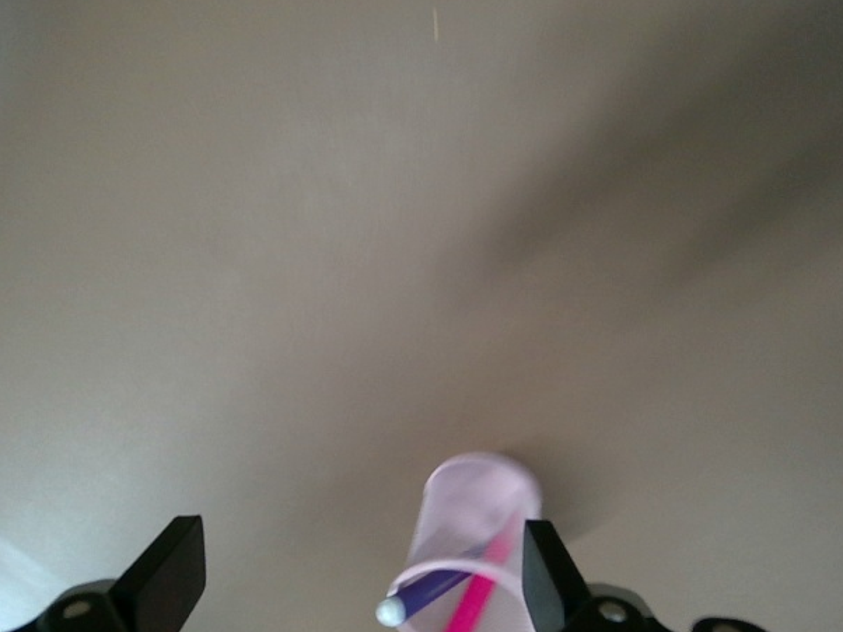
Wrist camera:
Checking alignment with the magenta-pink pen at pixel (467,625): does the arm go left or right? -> Right.
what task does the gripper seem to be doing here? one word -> grasping
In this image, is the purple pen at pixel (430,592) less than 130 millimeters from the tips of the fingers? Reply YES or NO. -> NO.
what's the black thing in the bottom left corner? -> one of the gripper's fingers
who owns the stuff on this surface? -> Can't tell who owns it from the photo.
